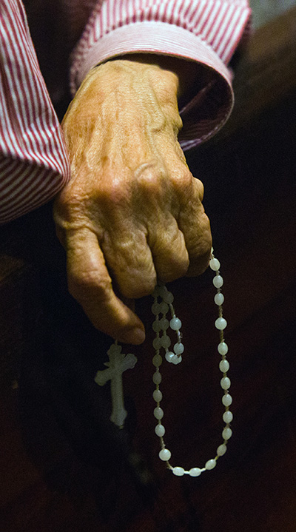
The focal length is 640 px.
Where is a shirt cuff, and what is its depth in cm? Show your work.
Location: (176, 46)
Endpoints: (103, 35), (231, 108)
Apparent span = sqrt((231 - 103)^2 + (108 - 35)^2) = 147 px
True span ≈ 8.7 cm
Depth = focal length * true span / apparent span = 640 * 8.7 / 147 = 37.9 cm
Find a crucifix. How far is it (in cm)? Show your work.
Location: (116, 380)
Endpoints: (116, 344), (119, 428)
Apparent span = sqrt((119 - 116)^2 + (428 - 344)^2) = 84 px
True span ≈ 4.7 cm
Depth = focal length * true span / apparent span = 640 * 4.7 / 84 = 35.8 cm
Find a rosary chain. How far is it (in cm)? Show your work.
Location: (176, 359)
Endpoints: (194, 475), (212, 248)
Apparent span = sqrt((212 - 194)^2 + (475 - 248)^2) = 228 px
True span ≈ 12.2 cm
Depth = focal length * true span / apparent span = 640 * 12.2 / 228 = 34.2 cm
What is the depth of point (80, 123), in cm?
31.1
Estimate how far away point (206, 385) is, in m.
0.43
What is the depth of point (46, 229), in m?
0.34
